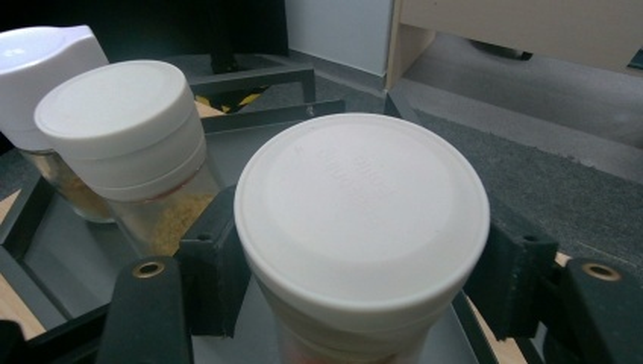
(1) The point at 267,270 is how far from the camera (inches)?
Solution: 2.6
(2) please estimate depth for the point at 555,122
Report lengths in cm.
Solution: 154.1
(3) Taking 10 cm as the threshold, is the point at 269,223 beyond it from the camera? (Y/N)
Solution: N
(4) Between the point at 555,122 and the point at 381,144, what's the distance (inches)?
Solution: 72.3
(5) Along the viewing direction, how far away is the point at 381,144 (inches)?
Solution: 3.4
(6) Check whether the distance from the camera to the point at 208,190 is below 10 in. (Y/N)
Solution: Y
